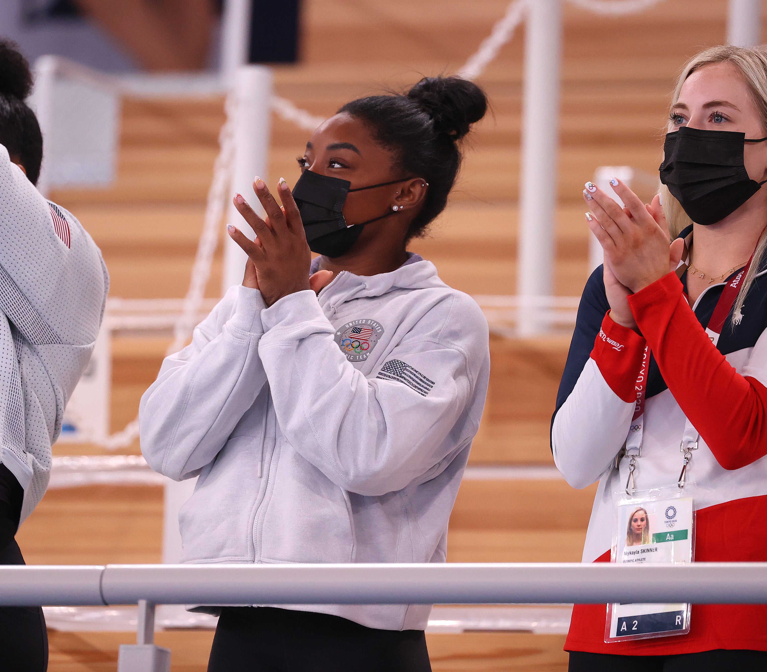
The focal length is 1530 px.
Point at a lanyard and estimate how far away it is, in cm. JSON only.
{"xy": [643, 388], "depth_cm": 165.5}
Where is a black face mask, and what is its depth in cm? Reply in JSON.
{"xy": [328, 211], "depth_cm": 184.6}
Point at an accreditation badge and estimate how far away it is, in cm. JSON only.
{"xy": [649, 545], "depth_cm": 158.6}
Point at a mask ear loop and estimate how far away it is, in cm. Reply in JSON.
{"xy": [374, 187], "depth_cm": 187.8}
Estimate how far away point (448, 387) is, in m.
1.709
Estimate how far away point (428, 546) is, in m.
1.706
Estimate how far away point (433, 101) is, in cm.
196.6
